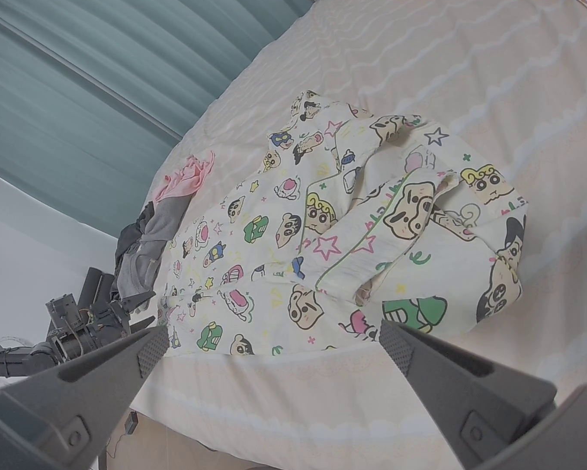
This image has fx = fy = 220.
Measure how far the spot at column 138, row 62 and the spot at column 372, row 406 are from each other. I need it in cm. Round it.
Straight line: 180 centimeters.
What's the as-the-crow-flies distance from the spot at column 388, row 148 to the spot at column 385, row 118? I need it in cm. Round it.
Around 3 centimeters, point to point.
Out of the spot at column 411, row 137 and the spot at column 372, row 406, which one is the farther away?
The spot at column 411, row 137 is the farther one.
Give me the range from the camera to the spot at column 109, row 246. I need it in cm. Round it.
Roughly 208 centimeters from the viewpoint.
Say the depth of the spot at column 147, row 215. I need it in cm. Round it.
Roughly 81 centimeters.
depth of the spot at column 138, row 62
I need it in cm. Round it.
Somewhere near 96 centimeters.
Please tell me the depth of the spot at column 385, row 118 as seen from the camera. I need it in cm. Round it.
Close to 22 centimeters.
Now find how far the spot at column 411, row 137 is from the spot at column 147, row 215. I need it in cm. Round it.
94 centimeters
